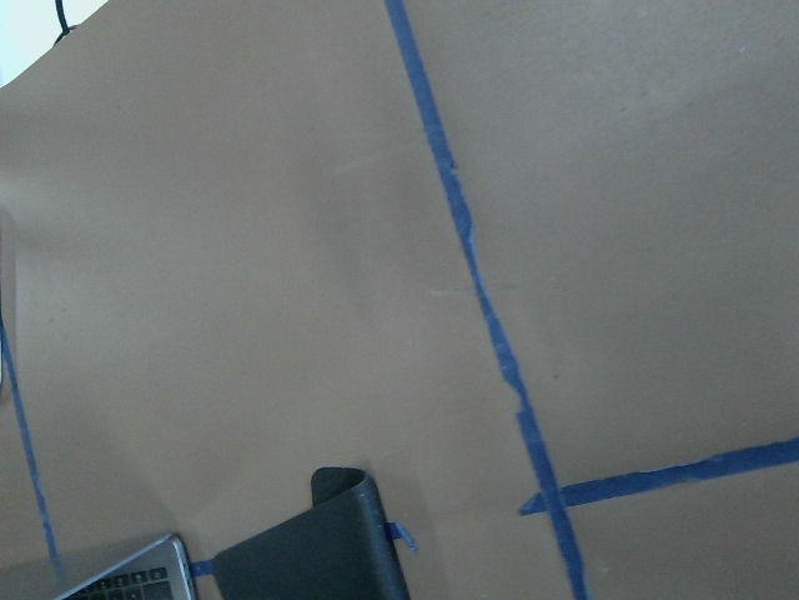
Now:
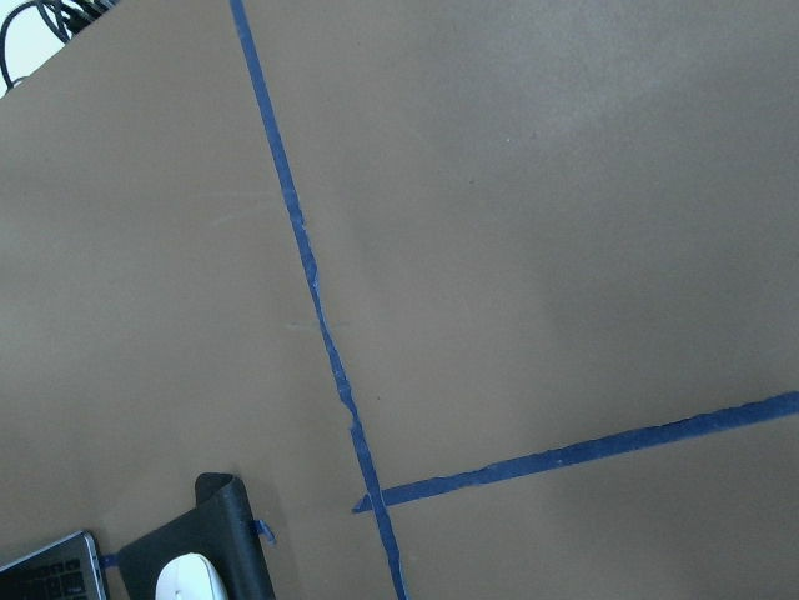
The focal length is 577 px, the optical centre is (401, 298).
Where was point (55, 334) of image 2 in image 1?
[132, 307]
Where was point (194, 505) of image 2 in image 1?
[310, 505]
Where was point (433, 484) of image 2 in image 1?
[633, 480]
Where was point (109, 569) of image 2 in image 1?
[201, 578]
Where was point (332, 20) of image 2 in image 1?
out of view
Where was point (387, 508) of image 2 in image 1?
[567, 509]
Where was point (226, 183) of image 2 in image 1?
[349, 123]
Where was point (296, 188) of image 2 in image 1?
[443, 125]
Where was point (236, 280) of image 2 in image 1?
[363, 239]
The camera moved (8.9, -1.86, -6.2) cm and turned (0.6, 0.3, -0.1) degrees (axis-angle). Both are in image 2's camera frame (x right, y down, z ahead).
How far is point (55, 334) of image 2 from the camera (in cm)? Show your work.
Same point in image 1: (132, 307)
Lens distortion: small
Corrected for the turn = (132, 307) rotated by (-0.6, -0.3, 0.1) degrees = (128, 313)
Shift in x = 128 - 55 = 73 px
Pixels from centre = 128 - 401 = -273 px
Depth = (focal length * move right - pixels from centre * move ahead) / shift = (577 * 8.9 - (-273) * (-6.2)) / 73 = (5135.3 - 1692.6) / 73 = 3442.7 / 73 = 47.2 cm
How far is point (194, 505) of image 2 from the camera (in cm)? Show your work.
Same point in image 1: (310, 505)
Lens distortion: small
Corrected for the turn = (310, 505) rotated by (-0.6, -0.3, 0.1) degrees = (306, 512)
Shift in x = 306 - 194 = 112 px
Pixels from centre = 306 - 401 = -95 px
Depth = (focal length * move right - pixels from centre * move ahead) / shift = (577 * 8.9 - (-95) * (-6.2)) / 112 = (5135.3 - 589) / 112 = 4546.3 / 112 = 40.6 cm
